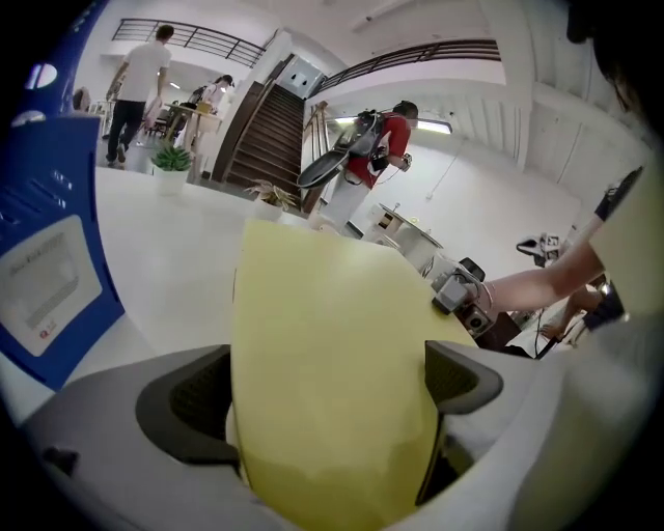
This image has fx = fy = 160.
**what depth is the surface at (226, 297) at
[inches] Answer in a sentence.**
In this image, the depth of the surface at (226, 297) is roughly 5 inches.

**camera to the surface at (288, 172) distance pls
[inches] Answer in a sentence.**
The camera sees the surface at (288, 172) at a depth of 97 inches.

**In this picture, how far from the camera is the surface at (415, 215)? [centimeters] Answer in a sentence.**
In this image, the depth of the surface at (415, 215) is roughly 234 centimeters.

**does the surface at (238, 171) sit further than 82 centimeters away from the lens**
Yep.

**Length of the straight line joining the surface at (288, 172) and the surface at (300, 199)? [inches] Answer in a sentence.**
The surface at (288, 172) and the surface at (300, 199) are 24 inches apart.

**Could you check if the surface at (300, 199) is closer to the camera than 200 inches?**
Yep.

